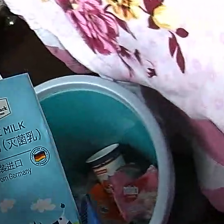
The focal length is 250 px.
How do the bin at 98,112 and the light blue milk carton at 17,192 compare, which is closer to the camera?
the light blue milk carton
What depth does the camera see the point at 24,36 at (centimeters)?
112.2 centimeters
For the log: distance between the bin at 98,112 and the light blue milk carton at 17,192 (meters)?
0.224 meters
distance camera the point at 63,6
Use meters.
0.280 meters
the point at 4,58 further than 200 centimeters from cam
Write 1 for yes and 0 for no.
0
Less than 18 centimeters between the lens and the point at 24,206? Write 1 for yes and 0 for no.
1
